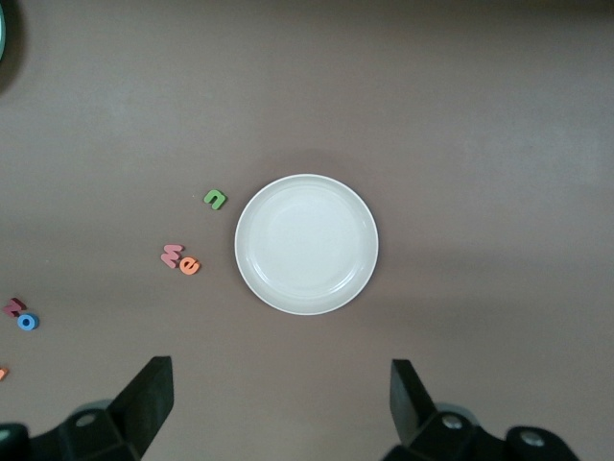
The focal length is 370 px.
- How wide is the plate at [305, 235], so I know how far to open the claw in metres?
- approximately 0.197 metres
